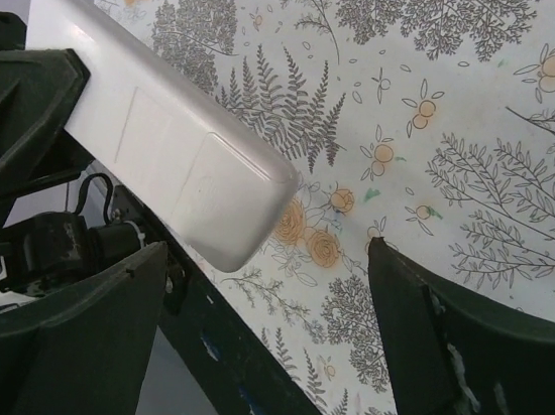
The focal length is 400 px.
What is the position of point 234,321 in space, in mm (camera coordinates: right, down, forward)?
(-41, 108, 375)

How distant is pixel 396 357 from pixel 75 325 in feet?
0.285

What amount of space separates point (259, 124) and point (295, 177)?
198 mm

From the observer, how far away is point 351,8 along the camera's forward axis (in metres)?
0.249

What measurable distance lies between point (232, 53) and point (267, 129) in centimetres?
8.0

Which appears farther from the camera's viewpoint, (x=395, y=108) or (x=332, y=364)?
(x=332, y=364)

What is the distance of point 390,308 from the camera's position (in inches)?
4.85

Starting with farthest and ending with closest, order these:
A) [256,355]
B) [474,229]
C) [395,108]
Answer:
[256,355], [395,108], [474,229]

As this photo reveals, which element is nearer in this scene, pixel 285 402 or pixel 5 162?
pixel 5 162

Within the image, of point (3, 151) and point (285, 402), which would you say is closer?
point (3, 151)

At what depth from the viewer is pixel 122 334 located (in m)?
0.103

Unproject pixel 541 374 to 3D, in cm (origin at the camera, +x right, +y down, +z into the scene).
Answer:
(3.6, 2.3, 5.5)

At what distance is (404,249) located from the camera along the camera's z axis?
0.240m

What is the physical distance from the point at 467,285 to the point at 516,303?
0.024 m

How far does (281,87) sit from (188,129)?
179 mm

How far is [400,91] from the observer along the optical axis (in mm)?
231

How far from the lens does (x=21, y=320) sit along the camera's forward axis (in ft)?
0.245

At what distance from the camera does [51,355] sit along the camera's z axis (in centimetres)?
7.0

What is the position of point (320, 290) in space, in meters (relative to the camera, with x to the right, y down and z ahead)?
(0.031, 0.061, 0.291)

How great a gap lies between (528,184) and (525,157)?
0.013 meters

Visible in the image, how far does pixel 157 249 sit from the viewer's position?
0.447 ft

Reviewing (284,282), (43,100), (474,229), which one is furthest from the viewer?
(284,282)

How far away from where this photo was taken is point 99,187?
0.578m
